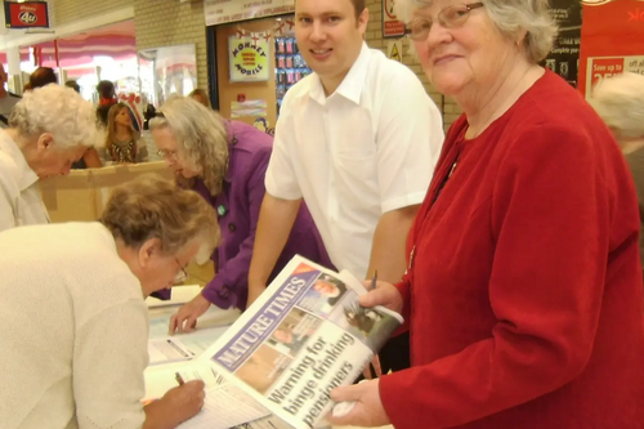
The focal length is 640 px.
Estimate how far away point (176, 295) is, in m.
2.748
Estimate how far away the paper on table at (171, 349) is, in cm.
205.1
